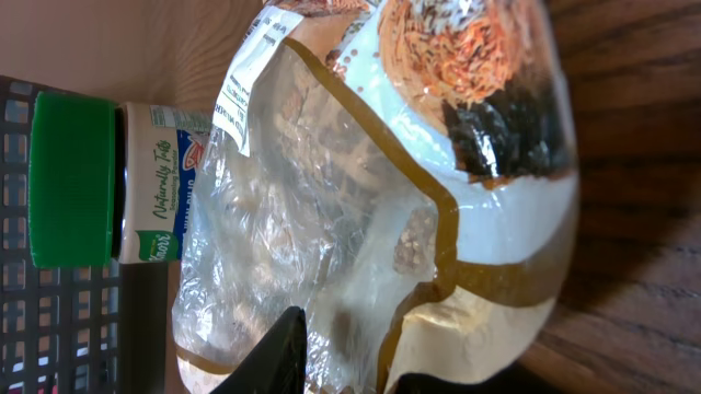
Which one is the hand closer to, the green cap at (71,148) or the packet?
the packet
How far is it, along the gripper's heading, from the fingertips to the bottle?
6.2 cm
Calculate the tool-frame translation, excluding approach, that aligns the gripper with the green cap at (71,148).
10.3 cm left; 3.3 cm up
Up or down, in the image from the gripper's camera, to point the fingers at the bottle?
up
